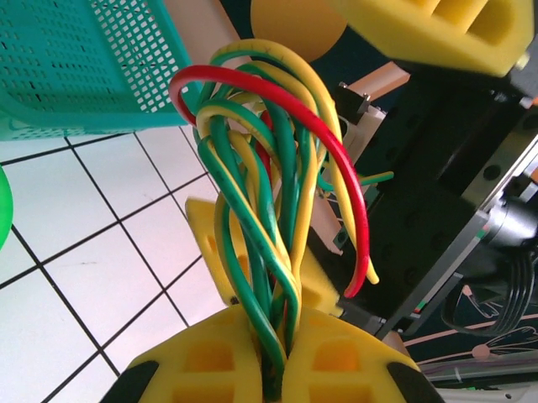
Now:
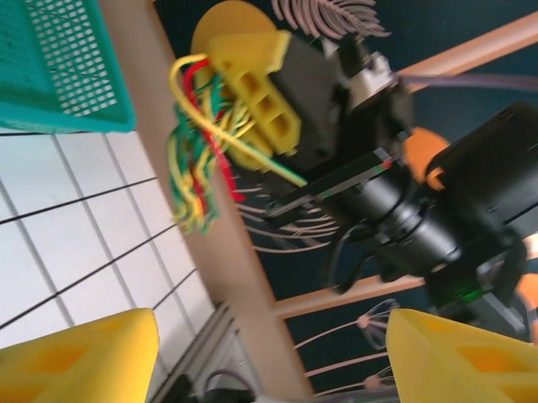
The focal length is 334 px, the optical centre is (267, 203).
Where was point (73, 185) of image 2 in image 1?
[161, 181]
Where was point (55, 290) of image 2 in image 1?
[162, 287]
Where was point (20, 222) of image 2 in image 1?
[122, 225]
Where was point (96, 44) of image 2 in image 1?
[160, 32]
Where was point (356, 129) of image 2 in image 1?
moved
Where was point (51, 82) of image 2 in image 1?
[124, 79]
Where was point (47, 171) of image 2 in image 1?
[135, 171]
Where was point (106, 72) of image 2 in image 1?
[174, 59]
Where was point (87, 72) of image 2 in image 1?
[156, 62]
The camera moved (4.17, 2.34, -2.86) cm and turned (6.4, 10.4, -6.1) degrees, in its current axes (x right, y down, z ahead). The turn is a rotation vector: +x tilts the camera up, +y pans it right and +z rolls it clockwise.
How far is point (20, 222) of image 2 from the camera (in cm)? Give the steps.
Same point in image 1: (122, 225)
Lens distortion: small
With the camera's turn undone = (122, 225) rotated by (-6.4, -10.4, 6.1) degrees = (37, 246)
Parallax in y = 246 - 222 = 24 px
Pixels from centre = 246 - 203 = 43 px
Depth = (focal length * move down - pixels from centre * move ahead) / parallax = (334 * 2.34 - 43 * (-2.86)) / 24 = (781.56 - (-122.98)) / 24 = 904.54 / 24 = 37.7 cm
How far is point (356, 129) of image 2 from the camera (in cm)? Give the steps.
Same point in image 1: it moved, so can't triangulate
Estimated depth ≈ 16.7 cm
